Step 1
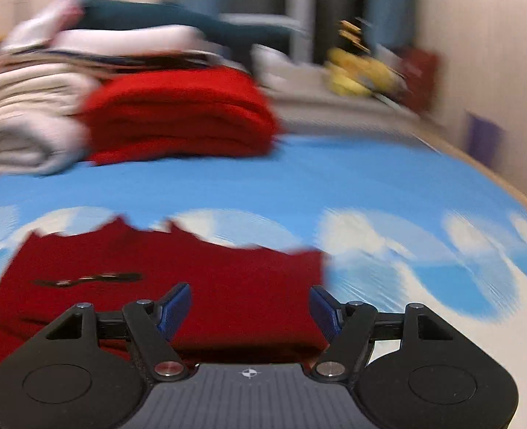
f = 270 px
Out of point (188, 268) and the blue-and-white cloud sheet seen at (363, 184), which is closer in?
point (188, 268)
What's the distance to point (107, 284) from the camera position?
around 28.7 centimetres
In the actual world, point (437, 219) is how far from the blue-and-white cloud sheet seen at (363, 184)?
around 21.0 centimetres
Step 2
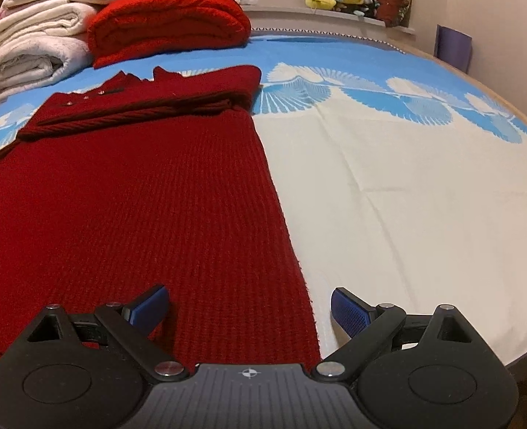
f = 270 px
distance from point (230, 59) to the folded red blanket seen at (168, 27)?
around 30.8 centimetres
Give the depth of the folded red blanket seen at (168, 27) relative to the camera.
around 72.2 centimetres
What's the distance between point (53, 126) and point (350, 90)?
around 56.4 centimetres
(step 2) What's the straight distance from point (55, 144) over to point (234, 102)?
around 29.4 centimetres
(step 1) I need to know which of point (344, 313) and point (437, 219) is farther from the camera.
point (437, 219)
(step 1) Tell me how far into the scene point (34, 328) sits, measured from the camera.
around 21.4 centimetres
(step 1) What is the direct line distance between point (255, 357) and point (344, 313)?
around 17.6 centimetres
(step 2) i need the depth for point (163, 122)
around 35.1 centimetres
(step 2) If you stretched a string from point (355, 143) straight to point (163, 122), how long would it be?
around 26.3 centimetres
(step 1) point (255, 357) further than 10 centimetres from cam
yes
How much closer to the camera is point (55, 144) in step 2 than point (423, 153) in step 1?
63.1 centimetres
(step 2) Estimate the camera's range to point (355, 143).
around 33.2 centimetres
